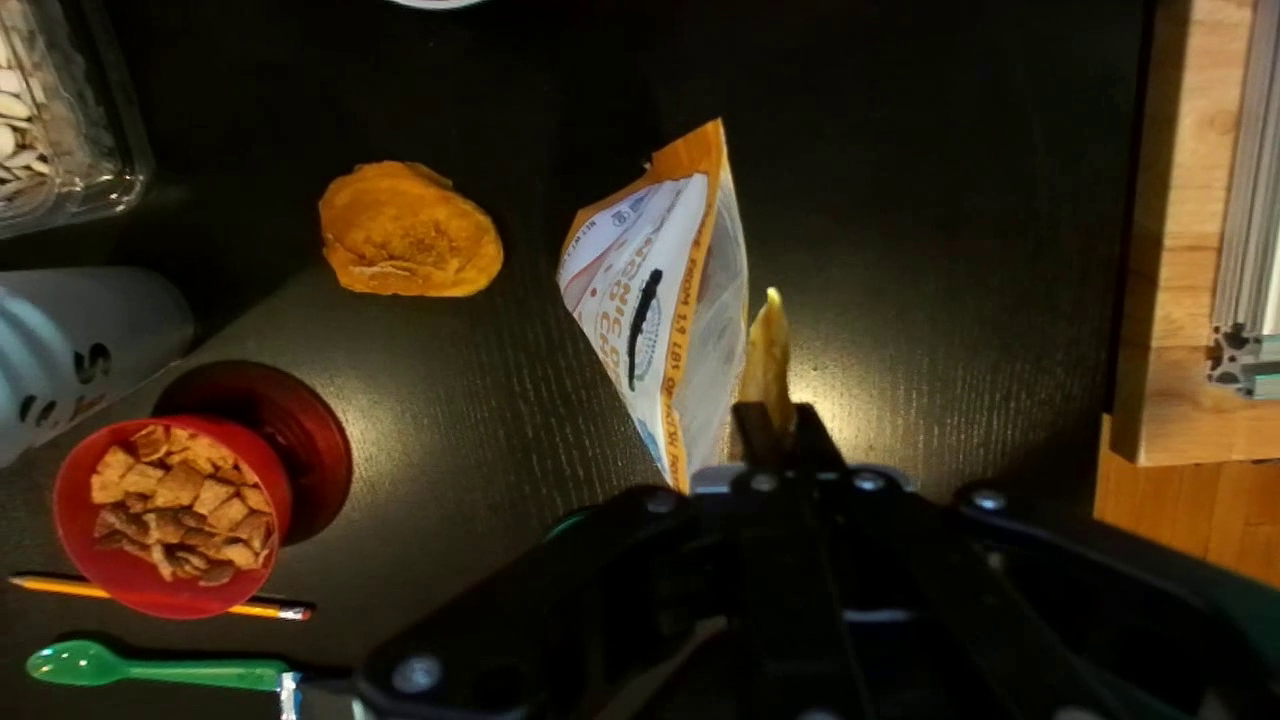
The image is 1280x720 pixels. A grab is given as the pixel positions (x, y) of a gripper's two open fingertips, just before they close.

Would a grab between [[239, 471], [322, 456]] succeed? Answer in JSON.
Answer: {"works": true}

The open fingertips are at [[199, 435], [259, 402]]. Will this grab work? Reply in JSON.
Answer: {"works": false, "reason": "blocked"}

